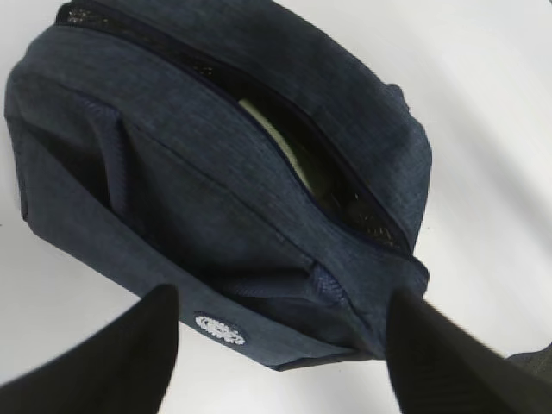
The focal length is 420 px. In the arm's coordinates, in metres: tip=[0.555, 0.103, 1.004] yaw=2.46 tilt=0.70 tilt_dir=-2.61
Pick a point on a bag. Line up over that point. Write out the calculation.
Bag: at (215, 173)
Where the gripper would land: (215, 315)
Offset right in the image ≈ -0.016 m
Offset up in the image ≈ 0.055 m
Image right, in the arm's axes = (cos(yaw), sin(yaw)) = (cos(2.46), sin(2.46)) = (-0.777, 0.630)
Image up, in the arm's axes = (-sin(yaw), cos(yaw)) = (-0.630, -0.777)
Move = offset right × image right + offset up × image up = -0.016 × (-0.777, 0.630) + 0.055 × (-0.630, -0.777) = (-0.022, -0.053) m
New position = tip + move = (0.555, 0.103) + (-0.022, -0.053) = (0.533, 0.050) m
Length of the move = √((-0.022)² + (-0.053)²) = 0.057 m
Lined up before moving (within 0.02 m)? 0.057 ≥ 0.02, so no
